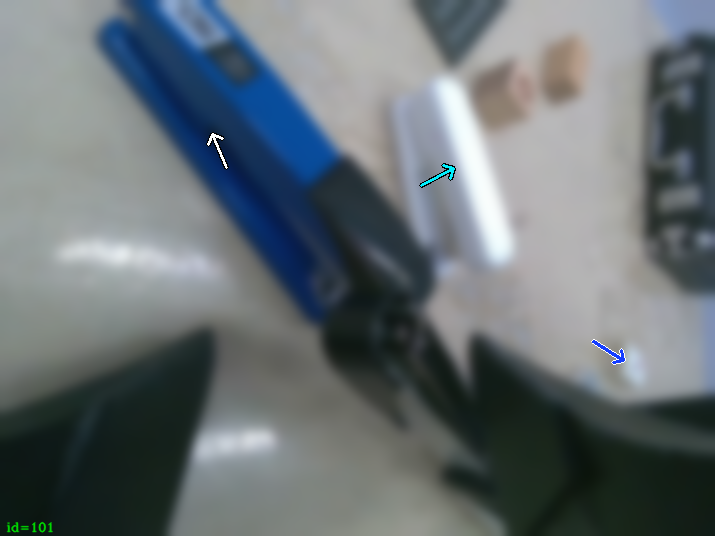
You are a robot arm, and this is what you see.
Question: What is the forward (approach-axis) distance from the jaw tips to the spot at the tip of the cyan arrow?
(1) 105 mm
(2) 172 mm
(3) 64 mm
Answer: 1

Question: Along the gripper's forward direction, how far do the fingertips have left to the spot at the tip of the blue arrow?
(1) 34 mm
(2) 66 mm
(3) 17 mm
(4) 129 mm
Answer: 4

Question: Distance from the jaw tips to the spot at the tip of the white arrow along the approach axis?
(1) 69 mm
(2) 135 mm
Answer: 1

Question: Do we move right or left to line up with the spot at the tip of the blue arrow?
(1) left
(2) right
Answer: 2

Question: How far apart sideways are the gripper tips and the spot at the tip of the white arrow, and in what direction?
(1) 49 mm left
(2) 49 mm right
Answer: 1

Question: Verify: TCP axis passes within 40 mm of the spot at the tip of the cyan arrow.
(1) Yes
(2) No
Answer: 2

